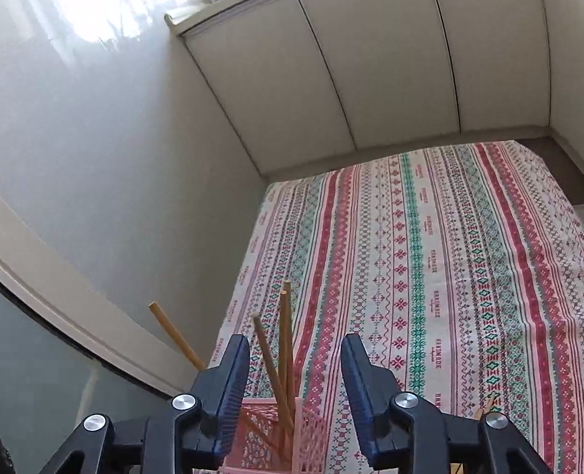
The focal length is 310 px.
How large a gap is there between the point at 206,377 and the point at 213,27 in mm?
1062

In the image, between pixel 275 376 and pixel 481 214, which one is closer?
pixel 275 376

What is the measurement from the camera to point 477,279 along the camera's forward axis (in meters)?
0.36

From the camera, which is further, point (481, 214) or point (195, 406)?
point (481, 214)

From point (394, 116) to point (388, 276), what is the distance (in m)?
0.77

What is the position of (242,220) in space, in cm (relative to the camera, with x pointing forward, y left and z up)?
(106.2, 17.2, 5.8)

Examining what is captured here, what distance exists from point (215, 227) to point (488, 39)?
1.08m

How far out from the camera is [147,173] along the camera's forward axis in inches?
26.53

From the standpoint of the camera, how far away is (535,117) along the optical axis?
82.4 cm

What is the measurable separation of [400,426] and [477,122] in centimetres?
117.3

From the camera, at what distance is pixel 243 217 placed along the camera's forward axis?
42.33 inches

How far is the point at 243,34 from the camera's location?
2.730 feet

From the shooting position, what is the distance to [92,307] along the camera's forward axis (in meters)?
0.36

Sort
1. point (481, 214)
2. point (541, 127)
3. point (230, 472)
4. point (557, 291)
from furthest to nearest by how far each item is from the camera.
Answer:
point (541, 127) > point (481, 214) > point (557, 291) > point (230, 472)

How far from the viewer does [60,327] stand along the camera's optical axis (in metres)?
0.30

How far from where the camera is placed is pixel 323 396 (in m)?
0.34

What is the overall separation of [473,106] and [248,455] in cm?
115.8

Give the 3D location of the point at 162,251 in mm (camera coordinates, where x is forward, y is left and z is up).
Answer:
(684, 306, -29)

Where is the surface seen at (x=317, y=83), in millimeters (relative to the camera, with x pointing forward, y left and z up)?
(940, -83, 517)

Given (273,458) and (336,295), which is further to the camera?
(336,295)

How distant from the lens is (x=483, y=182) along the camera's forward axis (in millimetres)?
468

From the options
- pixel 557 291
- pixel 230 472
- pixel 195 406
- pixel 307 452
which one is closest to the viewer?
pixel 195 406

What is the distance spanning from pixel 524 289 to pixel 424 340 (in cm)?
16.0
